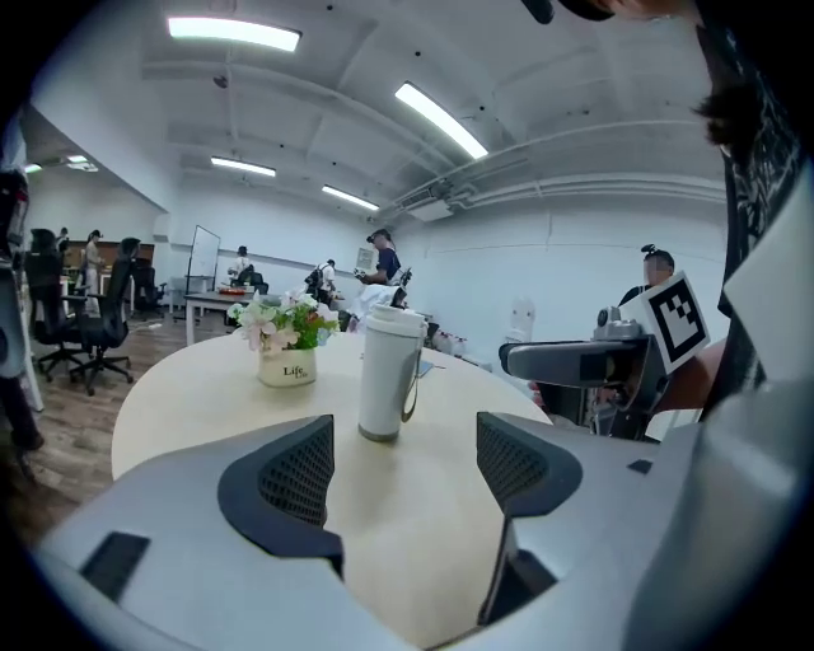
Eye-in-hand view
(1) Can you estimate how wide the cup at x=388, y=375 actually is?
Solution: About 7.2cm.
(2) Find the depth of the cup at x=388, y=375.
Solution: About 24.6cm.
